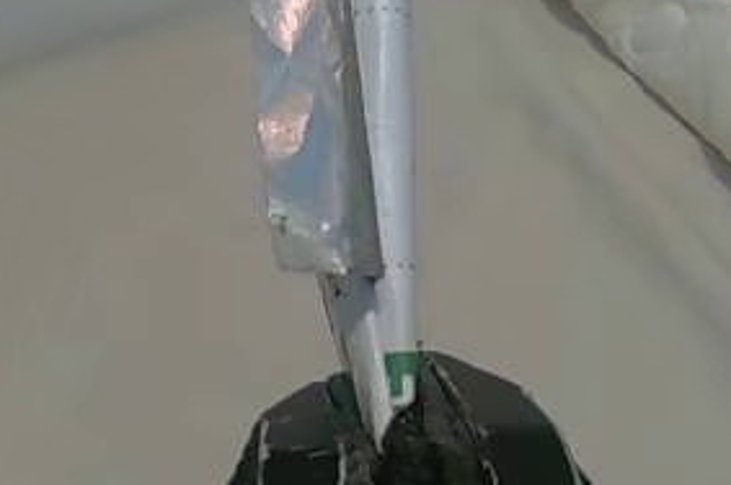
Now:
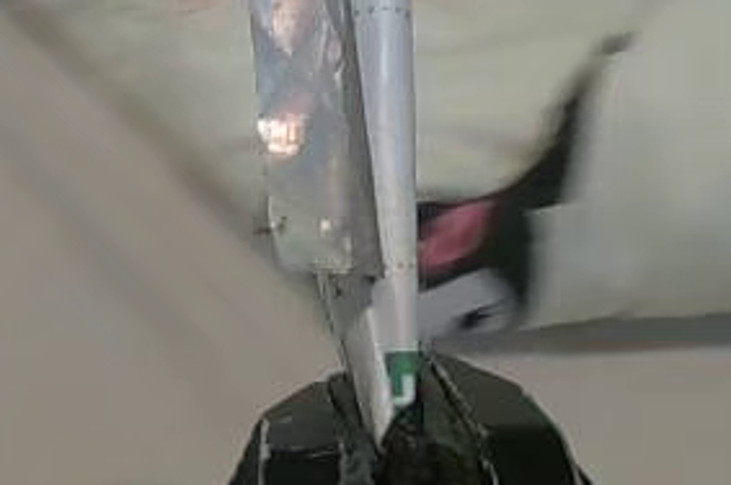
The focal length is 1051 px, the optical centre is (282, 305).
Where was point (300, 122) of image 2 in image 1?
moved
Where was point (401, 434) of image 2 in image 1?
on the gripper
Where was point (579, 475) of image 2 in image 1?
on the gripper
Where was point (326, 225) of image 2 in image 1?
moved
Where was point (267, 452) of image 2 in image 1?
on the gripper
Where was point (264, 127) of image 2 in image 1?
moved
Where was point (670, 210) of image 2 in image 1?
out of view
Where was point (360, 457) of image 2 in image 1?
on the gripper
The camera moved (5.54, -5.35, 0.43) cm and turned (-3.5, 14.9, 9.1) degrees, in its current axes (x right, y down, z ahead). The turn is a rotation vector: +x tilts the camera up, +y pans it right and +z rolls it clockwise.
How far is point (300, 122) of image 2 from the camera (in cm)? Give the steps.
Match in image 1: it moved, so can't triangulate
Estimated depth ≈ 10.2 cm
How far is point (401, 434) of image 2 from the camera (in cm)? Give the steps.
Match in image 1: it moves with the camera, so can't triangulate
Estimated depth ≈ 8.8 cm
